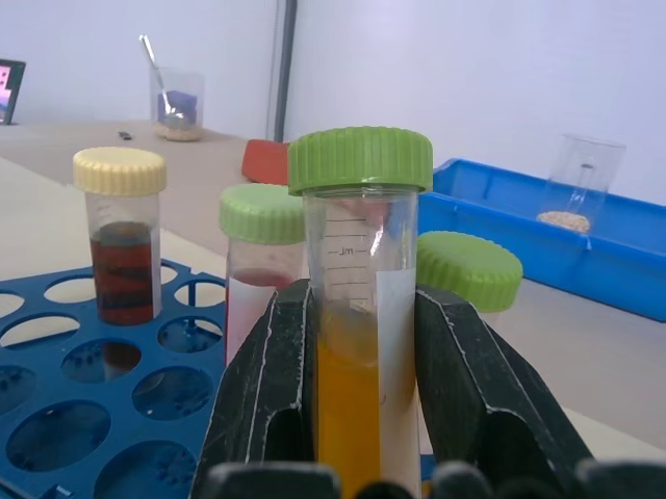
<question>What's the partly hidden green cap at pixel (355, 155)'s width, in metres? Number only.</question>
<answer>0.010</answer>
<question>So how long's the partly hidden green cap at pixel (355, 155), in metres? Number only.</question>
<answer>0.030</answer>
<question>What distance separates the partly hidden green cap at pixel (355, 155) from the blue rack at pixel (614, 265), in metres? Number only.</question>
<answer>0.352</answer>
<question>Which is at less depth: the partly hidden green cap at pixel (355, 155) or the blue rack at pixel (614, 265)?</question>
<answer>partly hidden green cap</answer>
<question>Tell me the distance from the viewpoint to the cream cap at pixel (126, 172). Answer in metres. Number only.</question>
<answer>0.157</answer>
